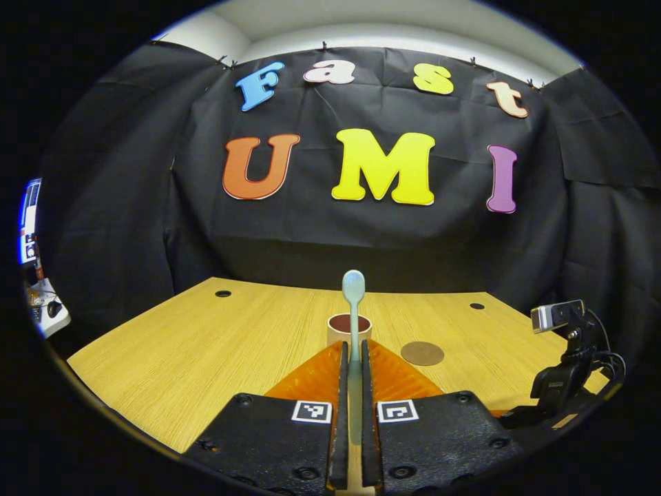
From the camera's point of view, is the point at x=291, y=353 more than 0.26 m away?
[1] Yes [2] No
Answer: 1
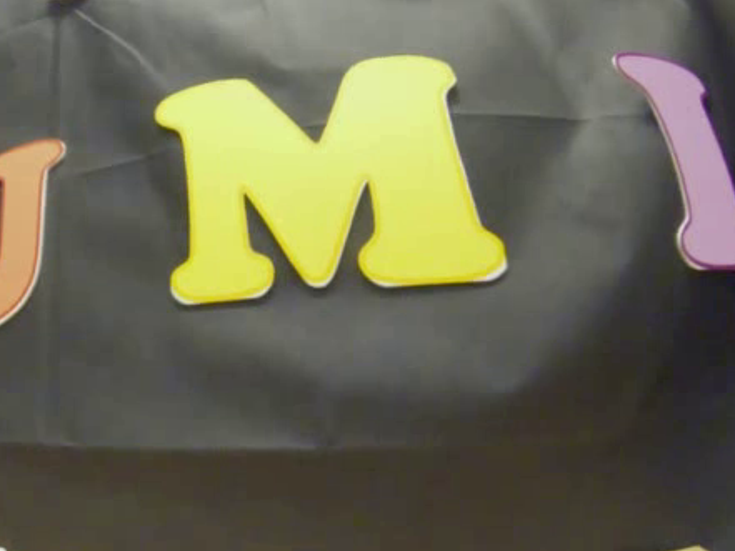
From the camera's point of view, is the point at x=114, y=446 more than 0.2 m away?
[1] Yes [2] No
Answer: 1
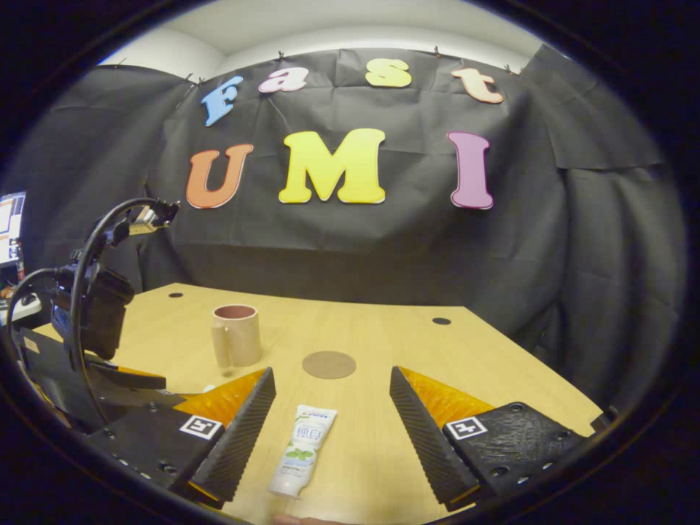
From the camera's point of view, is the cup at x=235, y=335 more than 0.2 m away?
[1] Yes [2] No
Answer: 1
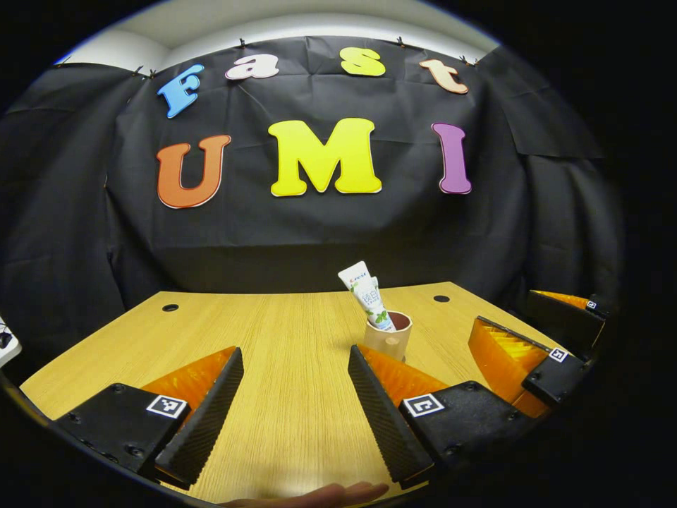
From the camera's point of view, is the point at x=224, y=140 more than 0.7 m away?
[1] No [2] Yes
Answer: 1
